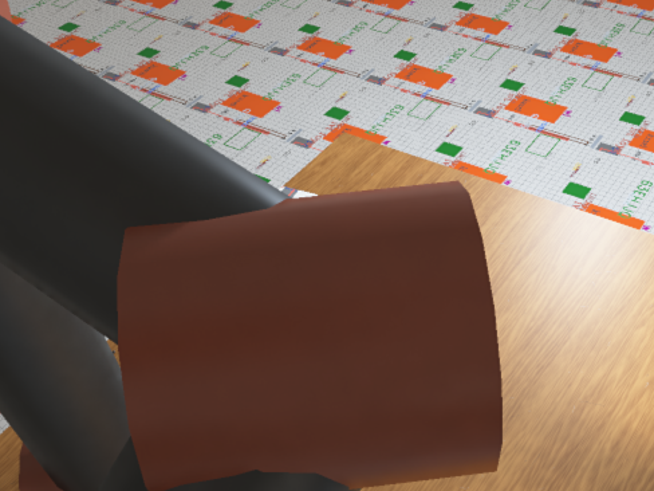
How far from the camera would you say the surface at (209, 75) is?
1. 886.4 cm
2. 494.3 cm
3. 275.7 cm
3
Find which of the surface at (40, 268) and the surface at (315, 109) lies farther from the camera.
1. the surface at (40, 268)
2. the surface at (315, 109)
2
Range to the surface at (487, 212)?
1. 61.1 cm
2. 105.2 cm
2
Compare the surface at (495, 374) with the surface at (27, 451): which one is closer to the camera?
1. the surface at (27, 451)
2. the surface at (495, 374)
2
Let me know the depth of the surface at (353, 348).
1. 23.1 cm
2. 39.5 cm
1
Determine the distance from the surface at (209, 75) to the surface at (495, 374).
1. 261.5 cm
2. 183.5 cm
1
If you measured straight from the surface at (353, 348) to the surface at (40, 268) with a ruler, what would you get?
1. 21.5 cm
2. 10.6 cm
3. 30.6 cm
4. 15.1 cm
2
